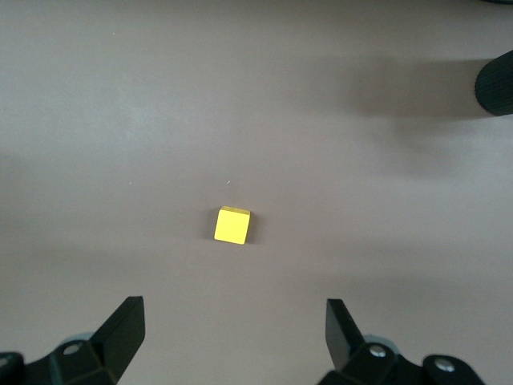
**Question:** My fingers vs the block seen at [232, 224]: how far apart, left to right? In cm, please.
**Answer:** Left 2.7 centimeters.

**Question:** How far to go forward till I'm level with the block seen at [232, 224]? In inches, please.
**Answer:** 13.1 inches.

